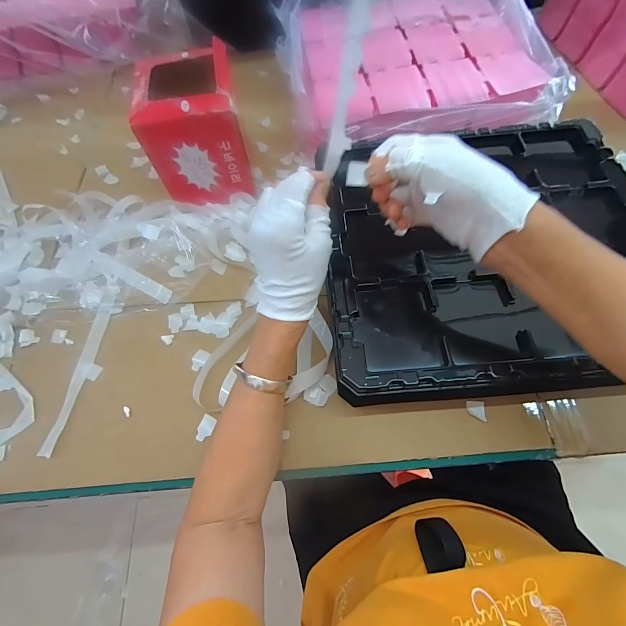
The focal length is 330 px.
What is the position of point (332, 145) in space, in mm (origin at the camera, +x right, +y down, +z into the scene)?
(16, -143, 277)

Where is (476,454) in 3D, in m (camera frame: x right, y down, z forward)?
(0.173, 0.150, 0.345)

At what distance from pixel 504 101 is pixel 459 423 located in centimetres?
43.8

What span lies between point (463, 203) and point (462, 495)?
483 millimetres

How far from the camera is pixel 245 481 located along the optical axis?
297 millimetres

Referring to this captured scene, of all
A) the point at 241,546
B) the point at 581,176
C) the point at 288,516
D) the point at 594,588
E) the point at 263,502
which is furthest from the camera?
the point at 288,516

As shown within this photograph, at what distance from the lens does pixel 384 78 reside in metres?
0.486

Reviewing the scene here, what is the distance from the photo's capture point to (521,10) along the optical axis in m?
0.495

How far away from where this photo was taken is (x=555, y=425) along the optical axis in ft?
1.164

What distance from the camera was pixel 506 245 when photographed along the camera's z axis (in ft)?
0.801

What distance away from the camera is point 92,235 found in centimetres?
43.8

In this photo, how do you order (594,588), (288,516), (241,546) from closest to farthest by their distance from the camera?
(594,588) → (241,546) → (288,516)

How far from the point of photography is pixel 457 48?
0.506 metres

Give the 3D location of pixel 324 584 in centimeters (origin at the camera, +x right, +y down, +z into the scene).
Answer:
(1.4, 32.4, 39.0)

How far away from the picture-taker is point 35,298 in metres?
0.449

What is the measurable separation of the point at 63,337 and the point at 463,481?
62.6 cm

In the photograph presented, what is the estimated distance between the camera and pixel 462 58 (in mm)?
493

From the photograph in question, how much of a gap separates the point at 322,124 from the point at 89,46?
0.514 metres

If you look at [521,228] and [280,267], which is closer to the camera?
[521,228]

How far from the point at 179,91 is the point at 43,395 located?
0.438 m

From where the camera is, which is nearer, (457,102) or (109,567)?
(457,102)

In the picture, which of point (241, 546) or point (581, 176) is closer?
point (241, 546)

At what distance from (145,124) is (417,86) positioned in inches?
14.67
